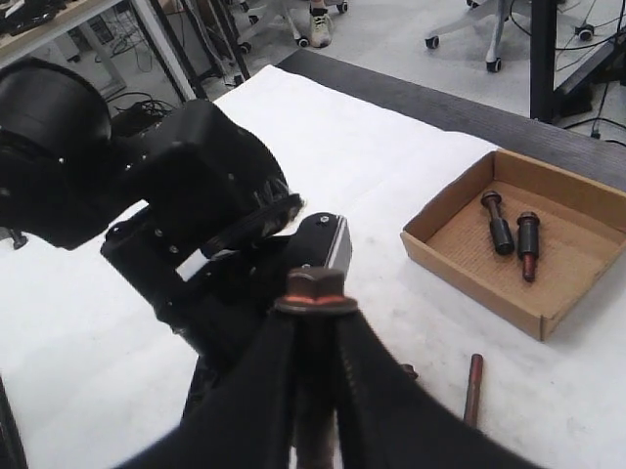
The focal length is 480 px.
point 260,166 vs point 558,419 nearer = Point 260,166
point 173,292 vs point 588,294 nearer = Point 173,292
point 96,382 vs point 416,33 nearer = Point 96,382
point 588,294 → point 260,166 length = 32.5 centimetres
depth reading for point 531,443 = 35.6 centimetres
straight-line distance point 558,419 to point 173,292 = 29.9 centimetres
